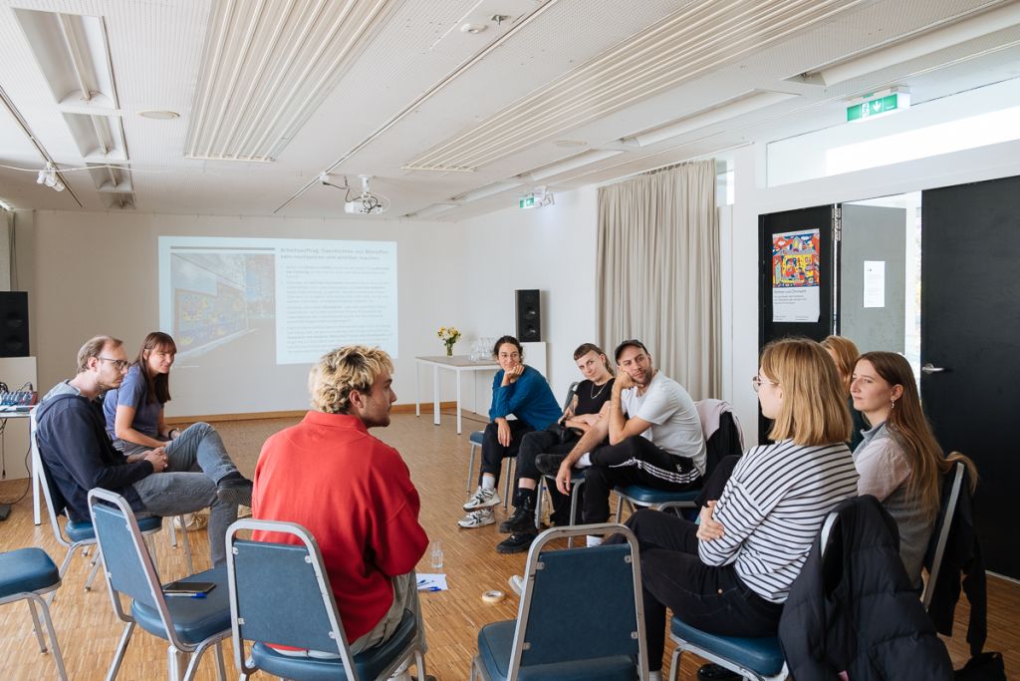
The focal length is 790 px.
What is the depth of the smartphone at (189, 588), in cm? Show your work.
Opposite edges: (162, 587), (214, 589)
True size across the line of sight ≈ 15.9 cm
Size in the image = sqrt((214 - 162)^2 + (589 - 587)^2) = 52 px
Depth = focal length * true size / size in the image = 790 * 15.9 / 52 = 241.6 cm
